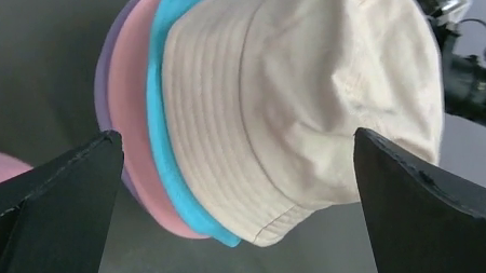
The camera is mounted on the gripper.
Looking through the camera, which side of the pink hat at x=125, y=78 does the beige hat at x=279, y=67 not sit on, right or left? Left.
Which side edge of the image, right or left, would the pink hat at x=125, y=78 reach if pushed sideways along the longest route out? Right.
